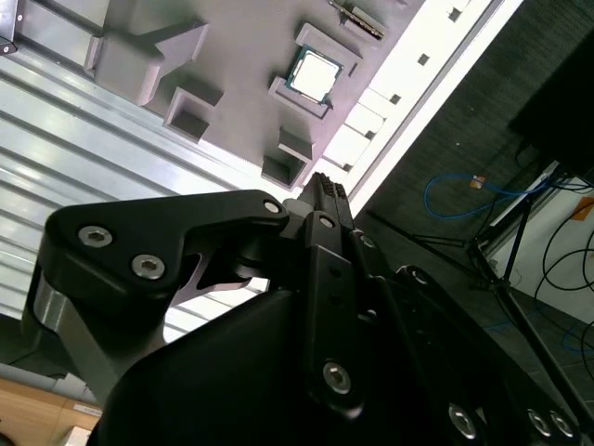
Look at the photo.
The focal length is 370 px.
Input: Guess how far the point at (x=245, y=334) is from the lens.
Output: 2.9 in
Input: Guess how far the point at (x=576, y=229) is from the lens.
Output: 49.7 in
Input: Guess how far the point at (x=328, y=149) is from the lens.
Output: 14.4 in
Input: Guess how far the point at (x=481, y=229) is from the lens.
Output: 53.3 in
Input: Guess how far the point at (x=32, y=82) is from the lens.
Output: 13.2 in
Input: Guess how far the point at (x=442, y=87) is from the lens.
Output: 13.0 in
